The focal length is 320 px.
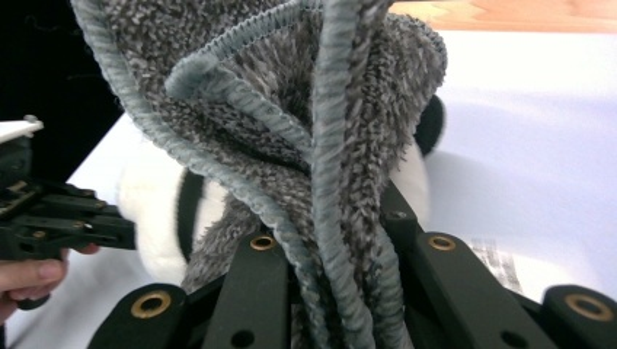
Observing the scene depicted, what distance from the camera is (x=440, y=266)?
0.07 m

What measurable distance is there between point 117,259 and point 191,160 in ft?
1.12

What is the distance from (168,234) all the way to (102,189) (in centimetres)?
28.6

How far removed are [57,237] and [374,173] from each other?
0.820 ft

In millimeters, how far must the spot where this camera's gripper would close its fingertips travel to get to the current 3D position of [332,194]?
45

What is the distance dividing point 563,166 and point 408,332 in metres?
0.19

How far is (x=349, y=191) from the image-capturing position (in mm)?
72

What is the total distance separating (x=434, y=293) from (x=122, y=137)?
515 millimetres

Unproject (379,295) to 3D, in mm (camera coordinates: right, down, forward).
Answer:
(16, 27, 71)

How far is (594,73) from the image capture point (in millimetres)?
211

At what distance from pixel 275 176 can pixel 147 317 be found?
0.04 meters

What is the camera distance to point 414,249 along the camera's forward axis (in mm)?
74

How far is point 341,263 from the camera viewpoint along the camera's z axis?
68 mm

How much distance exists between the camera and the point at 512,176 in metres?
0.20

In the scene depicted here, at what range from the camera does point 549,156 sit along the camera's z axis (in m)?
0.20

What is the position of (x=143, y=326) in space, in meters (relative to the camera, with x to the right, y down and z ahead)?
(-0.027, 0.025, 0.052)

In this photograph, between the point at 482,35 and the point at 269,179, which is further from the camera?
the point at 482,35

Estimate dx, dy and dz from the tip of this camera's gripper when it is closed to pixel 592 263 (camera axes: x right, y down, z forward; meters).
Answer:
(0.141, 0.041, 0.053)

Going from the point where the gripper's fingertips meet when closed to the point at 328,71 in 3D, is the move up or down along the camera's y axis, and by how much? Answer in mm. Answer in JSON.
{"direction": "up", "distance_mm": 28}

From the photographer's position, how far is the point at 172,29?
83mm

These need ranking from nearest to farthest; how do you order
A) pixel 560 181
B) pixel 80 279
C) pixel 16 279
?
pixel 560 181 → pixel 16 279 → pixel 80 279

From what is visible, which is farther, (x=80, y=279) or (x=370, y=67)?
(x=80, y=279)

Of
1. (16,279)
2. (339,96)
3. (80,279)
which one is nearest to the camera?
(339,96)

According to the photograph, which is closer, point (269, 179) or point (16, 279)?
point (269, 179)

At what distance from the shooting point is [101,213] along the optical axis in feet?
0.85

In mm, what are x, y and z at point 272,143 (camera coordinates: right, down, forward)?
(-9, -8, 80)

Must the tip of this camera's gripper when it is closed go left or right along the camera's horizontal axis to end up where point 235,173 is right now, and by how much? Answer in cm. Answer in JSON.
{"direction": "left", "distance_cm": 2.7}
